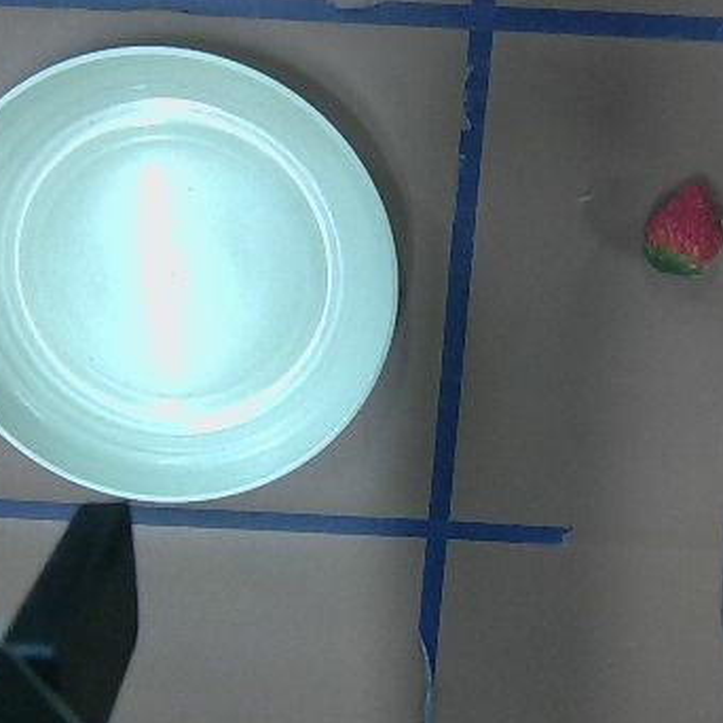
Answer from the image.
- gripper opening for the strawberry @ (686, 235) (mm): 35
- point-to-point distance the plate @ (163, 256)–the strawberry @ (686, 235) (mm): 219
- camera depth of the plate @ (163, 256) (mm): 427
